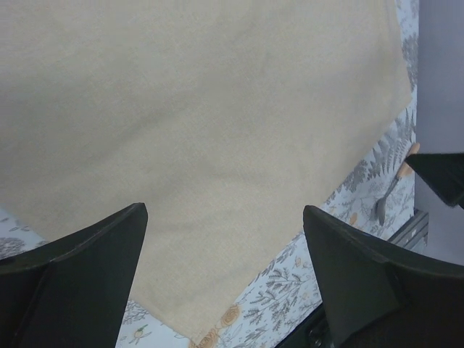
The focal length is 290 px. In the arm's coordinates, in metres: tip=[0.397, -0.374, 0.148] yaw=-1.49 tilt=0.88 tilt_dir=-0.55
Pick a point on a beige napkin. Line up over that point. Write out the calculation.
Beige napkin: pixel (225, 114)
Going straight down, the gripper lands at: (143, 174)
Error right in the image: about 0.081 m
Error up in the image: about 0.051 m
Image right, in the arm's axes = (cos(yaw), sin(yaw)) = (cos(-1.49), sin(-1.49)) = (0.081, -0.997)
Image up, in the arm's axes = (-sin(yaw), cos(yaw)) = (0.997, 0.081)
Move = error right * image right + error up * image up = 0.081 * (0.081, -0.997) + 0.051 * (0.997, 0.081) = (0.057, -0.077) m
Goal = tip + move = (0.397, -0.374) + (0.057, -0.077) = (0.454, -0.451) m
Distance to move = sqrt(0.057^2 + (-0.077)^2) = 0.096 m
Lined up before moving (within 0.02 m)? 0.096 >= 0.02, so no
